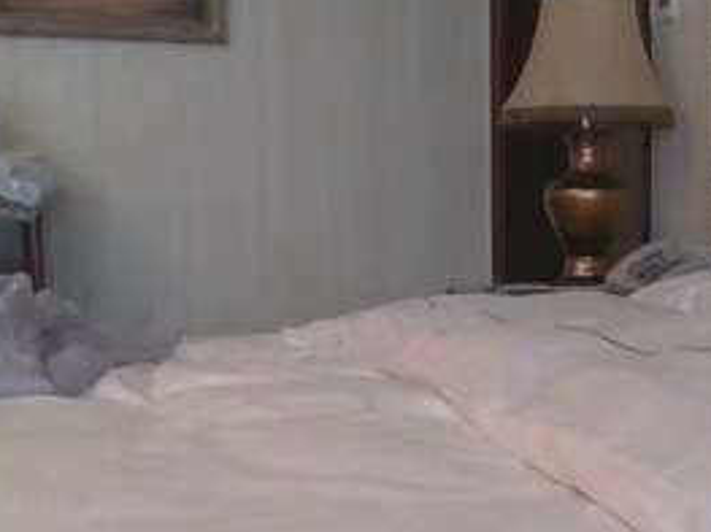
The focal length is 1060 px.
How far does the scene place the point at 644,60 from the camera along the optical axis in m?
2.491

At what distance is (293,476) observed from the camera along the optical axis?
28.38 inches

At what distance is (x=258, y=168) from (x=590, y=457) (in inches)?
123.03

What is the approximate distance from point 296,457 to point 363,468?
0.059 metres

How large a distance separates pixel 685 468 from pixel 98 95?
3.245 meters

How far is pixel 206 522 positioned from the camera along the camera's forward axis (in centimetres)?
63.6

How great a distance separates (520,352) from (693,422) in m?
0.360

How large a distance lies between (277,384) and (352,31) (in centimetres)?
283.6

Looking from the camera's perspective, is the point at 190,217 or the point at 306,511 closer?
the point at 306,511

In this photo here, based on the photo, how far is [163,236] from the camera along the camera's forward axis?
11.904 ft

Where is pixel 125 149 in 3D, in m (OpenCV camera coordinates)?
(-0.756, -0.382, 3.593)

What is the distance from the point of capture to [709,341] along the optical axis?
0.905m

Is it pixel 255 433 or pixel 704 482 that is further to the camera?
pixel 255 433

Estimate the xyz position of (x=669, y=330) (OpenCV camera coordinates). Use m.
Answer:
(0.307, 0.064, 1.015)

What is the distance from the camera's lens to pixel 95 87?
3.564 meters

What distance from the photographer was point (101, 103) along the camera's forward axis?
357.0cm

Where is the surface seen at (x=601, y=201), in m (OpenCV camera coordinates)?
(0.598, -0.157, 2.546)

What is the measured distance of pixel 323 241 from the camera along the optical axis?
3.752 m

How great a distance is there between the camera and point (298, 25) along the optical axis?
3714 millimetres

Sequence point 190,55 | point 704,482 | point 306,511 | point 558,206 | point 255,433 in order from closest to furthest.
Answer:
1. point 704,482
2. point 306,511
3. point 255,433
4. point 558,206
5. point 190,55

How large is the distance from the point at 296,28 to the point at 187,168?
61.3cm

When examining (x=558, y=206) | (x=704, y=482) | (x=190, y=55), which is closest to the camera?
(x=704, y=482)
